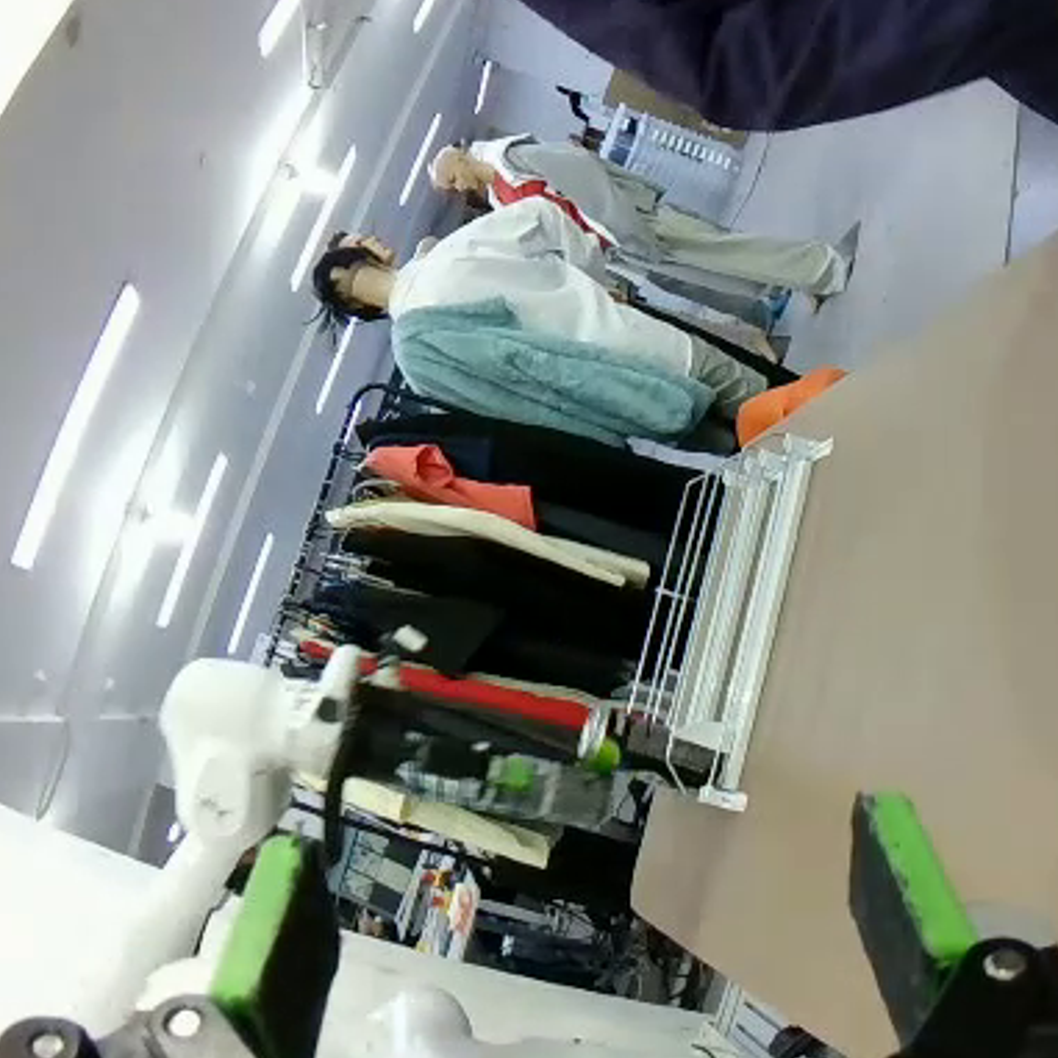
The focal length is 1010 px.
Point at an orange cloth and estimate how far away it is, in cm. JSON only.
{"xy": [423, 470], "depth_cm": 196.9}
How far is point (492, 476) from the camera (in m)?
2.135
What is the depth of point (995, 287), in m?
0.758
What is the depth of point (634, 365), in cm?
223.5
